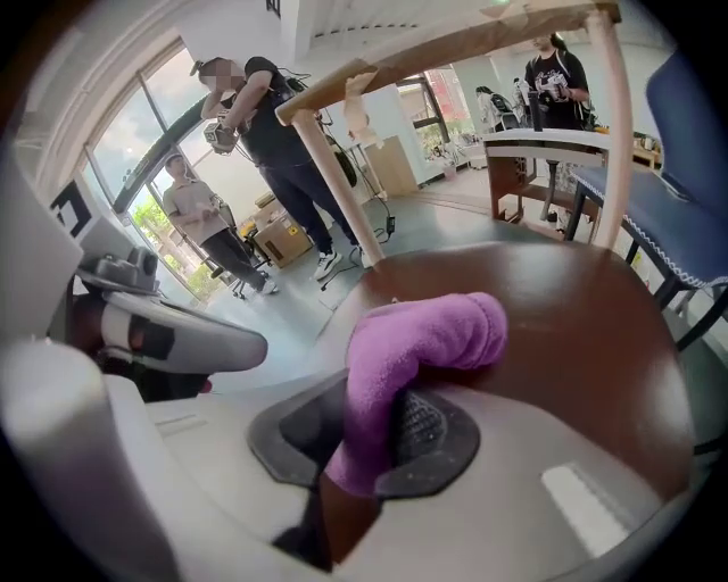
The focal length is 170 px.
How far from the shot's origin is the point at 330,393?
0.073 m

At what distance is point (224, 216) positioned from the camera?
1.502 m

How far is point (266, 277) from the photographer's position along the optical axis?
6.135 ft

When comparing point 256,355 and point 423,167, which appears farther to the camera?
point 423,167

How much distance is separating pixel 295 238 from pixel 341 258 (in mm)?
797

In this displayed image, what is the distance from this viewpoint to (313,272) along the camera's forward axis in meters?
1.392

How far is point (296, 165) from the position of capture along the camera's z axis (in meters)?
0.728

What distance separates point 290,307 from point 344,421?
1.207m

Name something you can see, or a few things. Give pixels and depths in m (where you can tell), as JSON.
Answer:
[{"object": "cloth", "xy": [421, 340], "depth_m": 0.079}, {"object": "seat", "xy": [569, 331]}, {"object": "chair", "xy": [546, 307]}]

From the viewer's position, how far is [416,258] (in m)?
0.235

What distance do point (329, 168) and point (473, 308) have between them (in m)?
0.225

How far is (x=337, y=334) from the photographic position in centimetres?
19.9

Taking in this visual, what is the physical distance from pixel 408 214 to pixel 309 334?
1.294 metres

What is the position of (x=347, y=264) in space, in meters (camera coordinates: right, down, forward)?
(-0.146, -0.176, 1.216)

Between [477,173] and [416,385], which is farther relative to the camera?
[477,173]

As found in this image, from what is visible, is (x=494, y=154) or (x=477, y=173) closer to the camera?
(x=494, y=154)

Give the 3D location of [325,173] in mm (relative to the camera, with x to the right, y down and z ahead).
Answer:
(-55, -152, 199)

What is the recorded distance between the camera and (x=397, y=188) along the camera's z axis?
2429 mm
